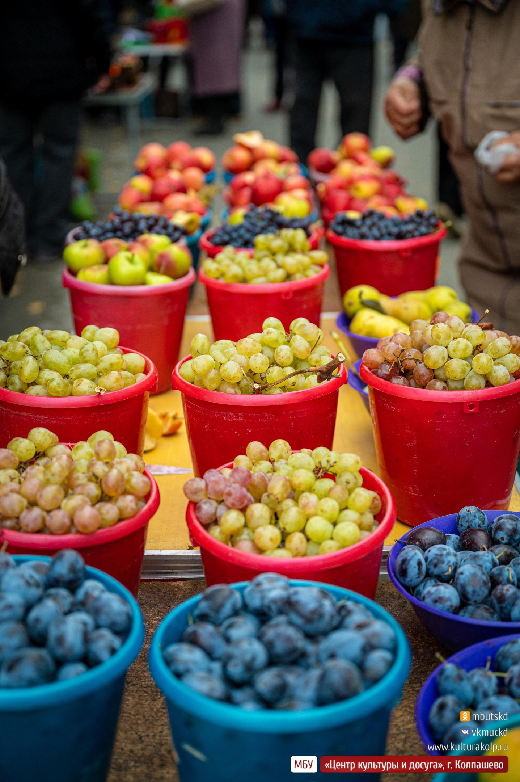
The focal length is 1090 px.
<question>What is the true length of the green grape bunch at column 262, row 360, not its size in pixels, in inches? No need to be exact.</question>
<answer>About 7 inches.</answer>
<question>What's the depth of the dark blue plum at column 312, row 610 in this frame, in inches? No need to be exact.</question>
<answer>Its depth is about 36 inches.</answer>
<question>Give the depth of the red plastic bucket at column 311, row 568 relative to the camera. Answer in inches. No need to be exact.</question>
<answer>Close to 39 inches.</answer>
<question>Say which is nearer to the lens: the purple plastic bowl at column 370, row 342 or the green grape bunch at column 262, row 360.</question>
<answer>It looks like the green grape bunch is nearer.</answer>
